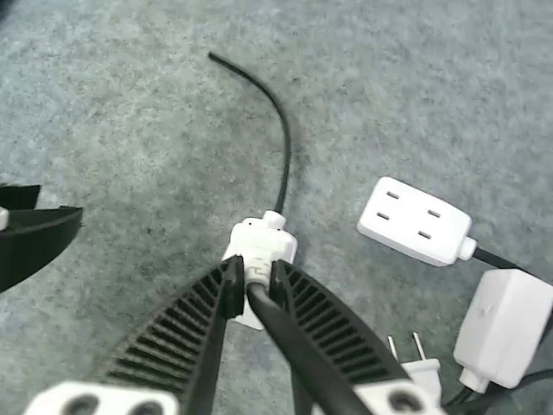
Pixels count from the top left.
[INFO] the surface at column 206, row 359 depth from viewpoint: 3.5 inches.
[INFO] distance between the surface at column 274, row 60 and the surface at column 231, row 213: 4.0 inches.
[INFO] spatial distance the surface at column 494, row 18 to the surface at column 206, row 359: 10.3 inches.
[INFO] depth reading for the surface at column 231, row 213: 8.6 inches.
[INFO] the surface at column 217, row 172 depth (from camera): 8.9 inches.
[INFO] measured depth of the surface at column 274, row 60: 9.6 inches.
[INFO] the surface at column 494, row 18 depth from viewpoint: 9.6 inches.
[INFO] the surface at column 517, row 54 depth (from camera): 9.2 inches.
